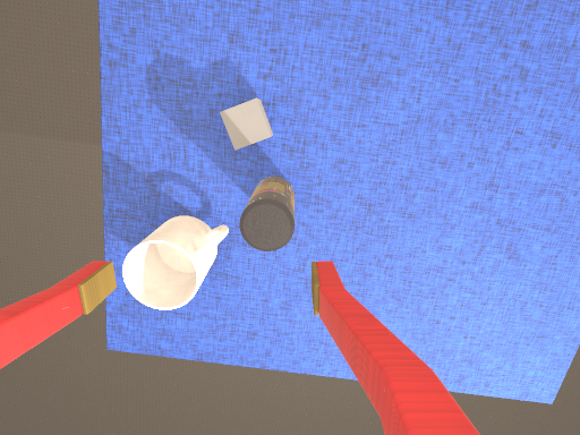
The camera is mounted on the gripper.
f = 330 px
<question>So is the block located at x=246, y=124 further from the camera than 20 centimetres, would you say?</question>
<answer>yep</answer>
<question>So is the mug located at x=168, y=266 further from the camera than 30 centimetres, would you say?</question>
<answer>yep</answer>
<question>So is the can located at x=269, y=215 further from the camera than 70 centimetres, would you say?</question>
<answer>nope</answer>
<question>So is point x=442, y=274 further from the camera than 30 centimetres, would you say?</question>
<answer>yep</answer>
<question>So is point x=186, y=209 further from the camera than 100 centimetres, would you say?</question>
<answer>nope</answer>
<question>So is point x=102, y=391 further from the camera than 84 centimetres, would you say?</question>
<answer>yep</answer>
